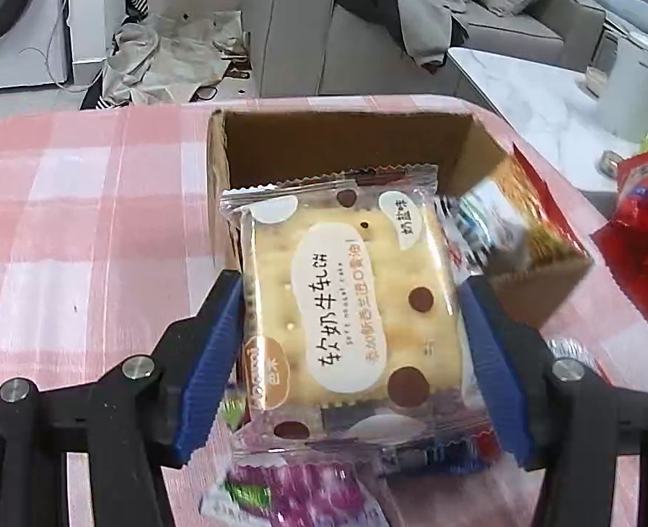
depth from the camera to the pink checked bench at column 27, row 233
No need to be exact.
The depth of the pink checked bench at column 27, row 233 is 39 cm.
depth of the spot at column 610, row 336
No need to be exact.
The depth of the spot at column 610, row 336 is 39 cm.
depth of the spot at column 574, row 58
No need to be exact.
The depth of the spot at column 574, row 58 is 177 cm.
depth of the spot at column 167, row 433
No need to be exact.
The depth of the spot at column 167, row 433 is 8 cm.
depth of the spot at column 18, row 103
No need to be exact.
The depth of the spot at column 18, row 103 is 146 cm.
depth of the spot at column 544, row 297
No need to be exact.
The depth of the spot at column 544, row 297 is 32 cm.
